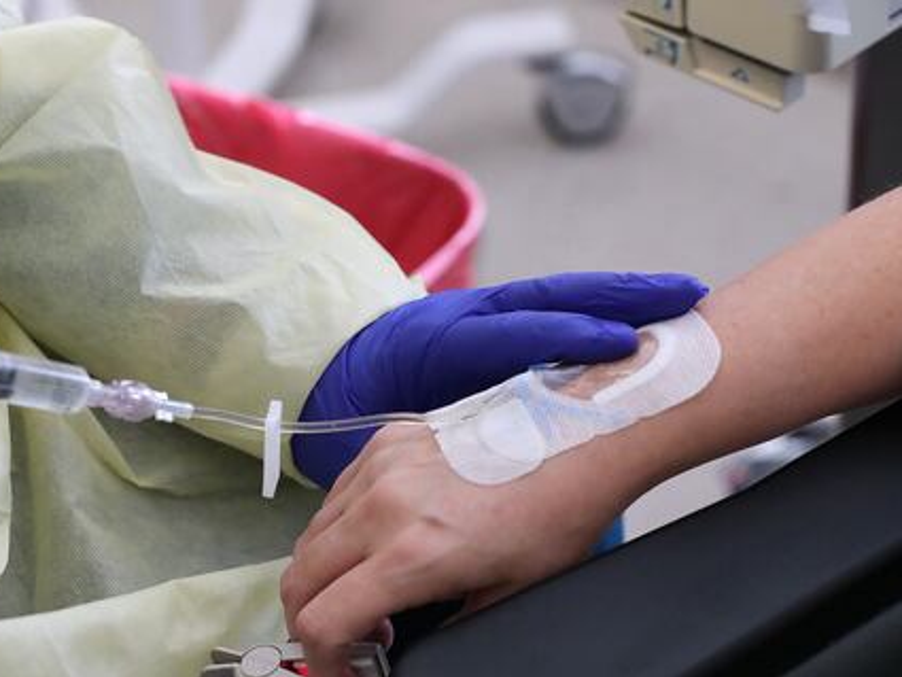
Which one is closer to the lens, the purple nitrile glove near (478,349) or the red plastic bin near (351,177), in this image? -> The nearer one is the purple nitrile glove.
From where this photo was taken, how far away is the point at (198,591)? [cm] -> 99.0cm.
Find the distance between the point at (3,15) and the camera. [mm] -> Close to 1080mm.
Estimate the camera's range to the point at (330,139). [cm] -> The camera is 160.1cm from the point at (330,139).
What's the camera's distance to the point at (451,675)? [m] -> Roughly 0.817m from the viewpoint.
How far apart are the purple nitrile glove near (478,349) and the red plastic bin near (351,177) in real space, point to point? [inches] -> Looks like 25.9in.
